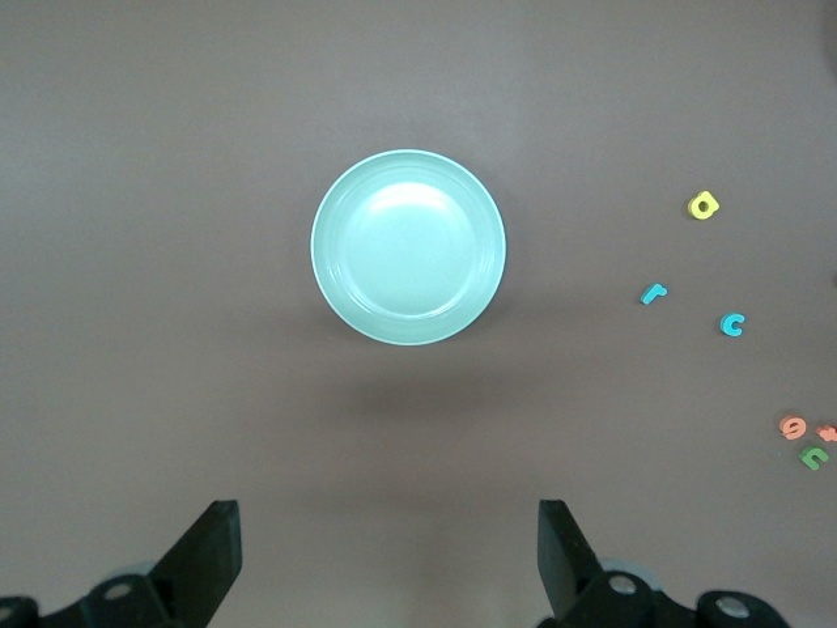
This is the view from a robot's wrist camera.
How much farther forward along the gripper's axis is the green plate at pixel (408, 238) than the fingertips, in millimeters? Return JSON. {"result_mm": 379}
